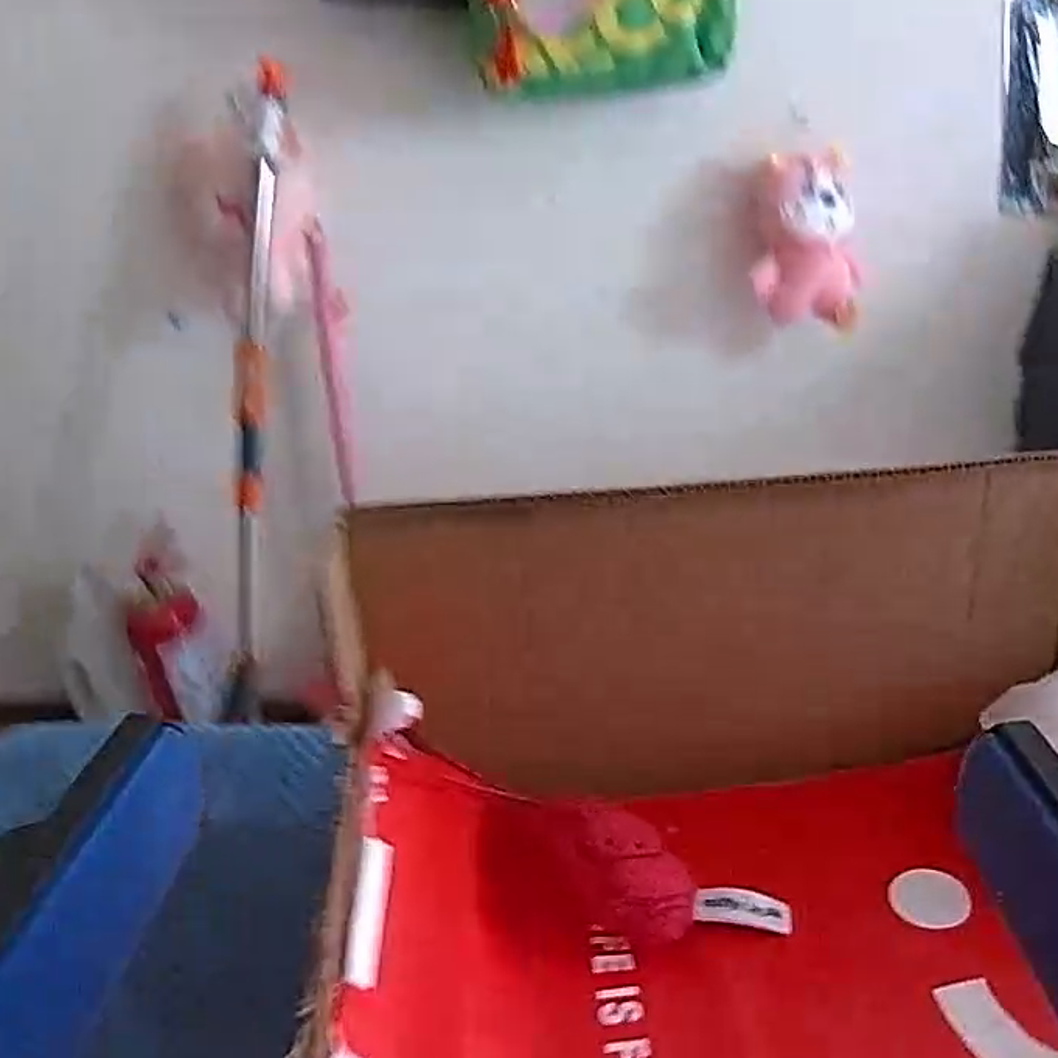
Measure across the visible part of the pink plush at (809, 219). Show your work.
Real size: about 21.9 cm
Opposite edges: (806, 317), (812, 154)
Size in pixels = sqrt((812 - 806)^2 + (317 - 154)^2) = 163 px
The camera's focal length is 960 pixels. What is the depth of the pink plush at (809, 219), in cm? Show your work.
Depth = focal length * real size / size in pixels = 960 * 21.9 / 163 = 129.0 cm
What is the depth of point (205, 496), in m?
1.340
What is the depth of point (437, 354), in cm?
129.5
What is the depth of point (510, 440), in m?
1.352
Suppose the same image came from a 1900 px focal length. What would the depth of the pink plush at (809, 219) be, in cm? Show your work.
Depth = focal length * real size / size in pixels = 1900 * 21.9 / 163 = 255.3 cm
